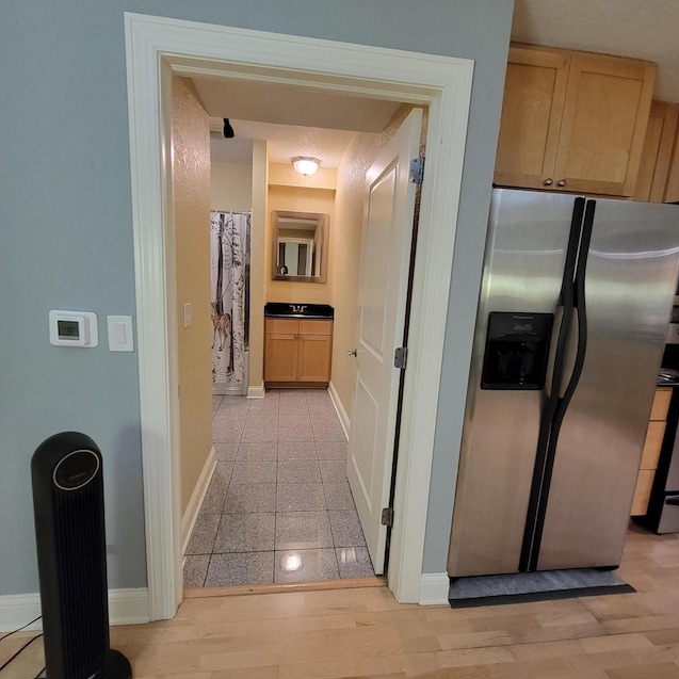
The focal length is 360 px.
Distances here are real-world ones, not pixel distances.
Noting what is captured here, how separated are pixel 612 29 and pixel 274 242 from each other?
371cm

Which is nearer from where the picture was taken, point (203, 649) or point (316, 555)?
point (203, 649)

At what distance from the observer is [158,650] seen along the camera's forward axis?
1.33 meters

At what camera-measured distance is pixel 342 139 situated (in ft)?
10.8

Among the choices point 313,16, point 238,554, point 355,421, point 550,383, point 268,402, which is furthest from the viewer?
point 268,402

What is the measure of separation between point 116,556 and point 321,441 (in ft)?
5.92

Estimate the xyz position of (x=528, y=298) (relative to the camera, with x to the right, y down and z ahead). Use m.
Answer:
(0.75, -0.16, 1.45)

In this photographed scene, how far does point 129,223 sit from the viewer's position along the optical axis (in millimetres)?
1209

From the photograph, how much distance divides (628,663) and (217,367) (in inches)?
147

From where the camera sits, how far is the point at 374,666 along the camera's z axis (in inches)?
51.8

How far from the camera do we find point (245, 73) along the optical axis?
3.99 feet

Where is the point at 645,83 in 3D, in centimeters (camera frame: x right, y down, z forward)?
(135, -113, 160)

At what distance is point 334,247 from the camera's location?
15.0 ft

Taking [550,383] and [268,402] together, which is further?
[268,402]

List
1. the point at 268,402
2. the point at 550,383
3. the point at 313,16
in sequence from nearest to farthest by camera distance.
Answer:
the point at 313,16 < the point at 550,383 < the point at 268,402

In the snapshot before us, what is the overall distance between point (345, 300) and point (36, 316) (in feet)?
8.48

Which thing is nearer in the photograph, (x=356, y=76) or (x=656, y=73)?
(x=356, y=76)

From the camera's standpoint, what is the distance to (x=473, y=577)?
68.9 inches

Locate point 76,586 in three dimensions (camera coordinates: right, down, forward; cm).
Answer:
(-77, 72, 106)

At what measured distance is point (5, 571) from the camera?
1.36 meters

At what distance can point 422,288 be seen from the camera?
1.38 m

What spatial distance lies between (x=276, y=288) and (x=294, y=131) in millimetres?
1971

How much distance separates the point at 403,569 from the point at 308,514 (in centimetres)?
74
